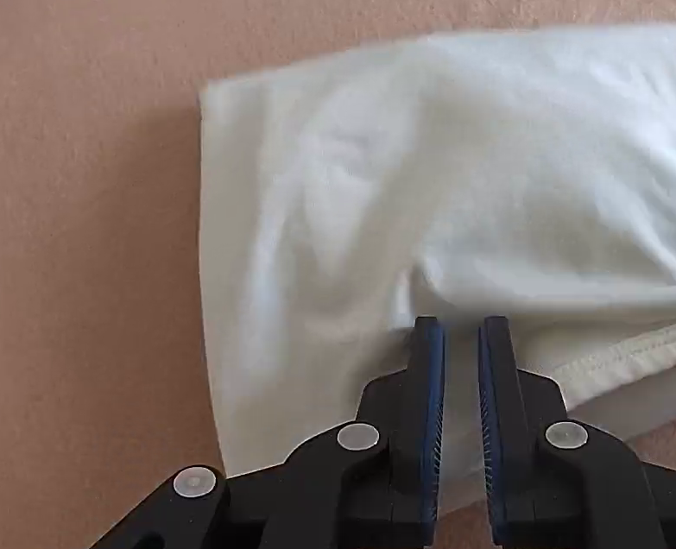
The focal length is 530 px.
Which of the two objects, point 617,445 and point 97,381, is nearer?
point 617,445

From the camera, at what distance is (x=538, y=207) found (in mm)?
121

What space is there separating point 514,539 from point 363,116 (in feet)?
0.379

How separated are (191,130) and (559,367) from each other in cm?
15.1

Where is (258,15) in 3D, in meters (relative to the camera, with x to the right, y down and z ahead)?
(-0.039, -0.111, 0.212)

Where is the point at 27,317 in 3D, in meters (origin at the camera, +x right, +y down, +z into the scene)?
(-0.113, 0.019, 0.167)

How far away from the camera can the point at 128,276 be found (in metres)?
0.170

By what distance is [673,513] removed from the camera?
0.059 meters

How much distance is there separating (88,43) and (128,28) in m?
0.021

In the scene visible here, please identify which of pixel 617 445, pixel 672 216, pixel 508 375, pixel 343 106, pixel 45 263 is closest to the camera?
pixel 617 445

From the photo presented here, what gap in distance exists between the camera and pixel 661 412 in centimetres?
12.2

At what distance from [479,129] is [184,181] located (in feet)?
0.344

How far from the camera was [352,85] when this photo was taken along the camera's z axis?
152mm

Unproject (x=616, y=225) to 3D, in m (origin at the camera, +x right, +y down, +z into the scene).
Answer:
(0.068, -0.011, 0.118)

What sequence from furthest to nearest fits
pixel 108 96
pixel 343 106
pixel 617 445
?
pixel 108 96 > pixel 343 106 > pixel 617 445

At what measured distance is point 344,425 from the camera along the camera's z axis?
0.084 metres

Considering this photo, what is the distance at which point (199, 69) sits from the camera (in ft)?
0.660

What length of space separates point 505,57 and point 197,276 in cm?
12.2

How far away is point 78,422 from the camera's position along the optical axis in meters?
0.153

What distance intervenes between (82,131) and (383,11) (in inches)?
5.43

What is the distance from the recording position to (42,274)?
173 millimetres

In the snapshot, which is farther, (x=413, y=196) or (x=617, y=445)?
(x=413, y=196)

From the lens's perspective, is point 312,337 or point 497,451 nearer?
point 497,451
